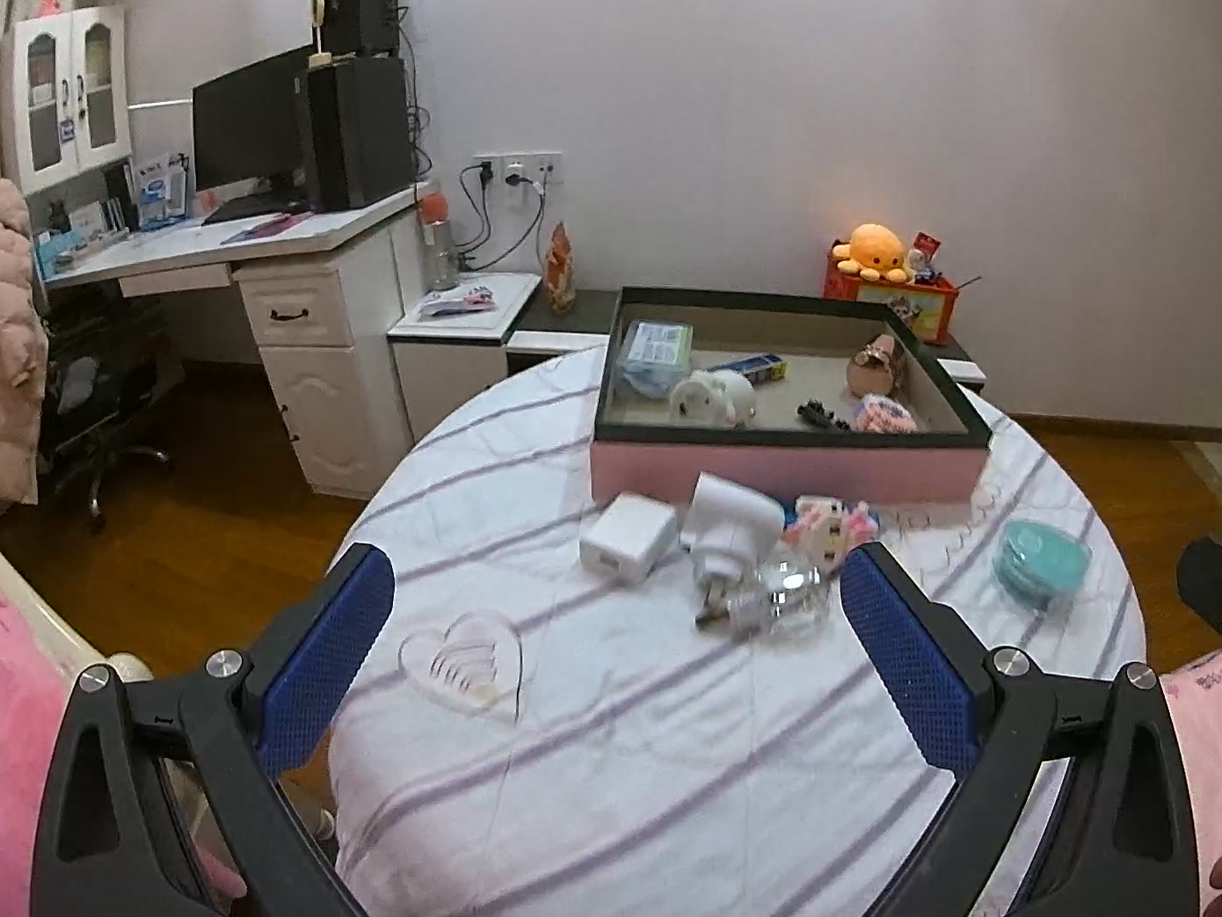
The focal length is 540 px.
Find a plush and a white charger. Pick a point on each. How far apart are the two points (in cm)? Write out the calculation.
Plush: at (876, 252), depth ≈ 117.6 cm
White charger: at (628, 538), depth ≈ 29.9 cm
Offset in the image plane ≈ 76.0 cm
Depth offset = 117.6 − 29.9 = 87.7 cm
Distance = √(offset in the image plane² + depth offset²) = √(76.0² + 87.7²) = 116.0 cm
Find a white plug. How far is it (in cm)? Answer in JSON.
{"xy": [731, 516], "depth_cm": 28.6}
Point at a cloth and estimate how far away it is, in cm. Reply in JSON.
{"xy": [643, 762], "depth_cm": 20.1}
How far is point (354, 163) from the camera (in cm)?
109.3
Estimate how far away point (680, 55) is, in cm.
117.8
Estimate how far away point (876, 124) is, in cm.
119.4
